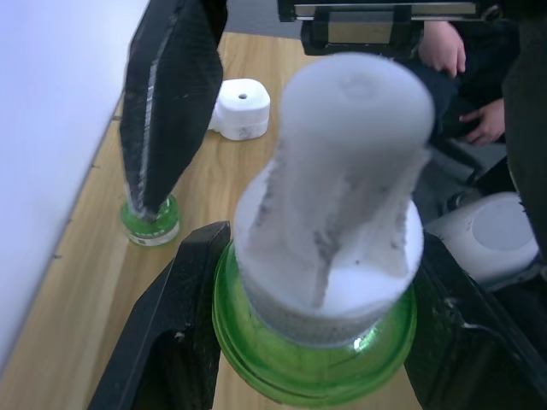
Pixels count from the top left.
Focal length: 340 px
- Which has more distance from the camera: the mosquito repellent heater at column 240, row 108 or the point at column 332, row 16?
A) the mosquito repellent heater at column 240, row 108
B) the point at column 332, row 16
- A
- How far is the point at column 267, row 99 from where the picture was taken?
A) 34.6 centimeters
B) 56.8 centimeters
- A
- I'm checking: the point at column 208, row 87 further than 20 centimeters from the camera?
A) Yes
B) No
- B
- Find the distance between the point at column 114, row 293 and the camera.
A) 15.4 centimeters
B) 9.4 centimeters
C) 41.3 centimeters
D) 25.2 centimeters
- D
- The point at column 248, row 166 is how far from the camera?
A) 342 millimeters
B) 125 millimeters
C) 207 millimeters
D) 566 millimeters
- A
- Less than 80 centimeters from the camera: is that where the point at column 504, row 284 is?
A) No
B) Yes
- B
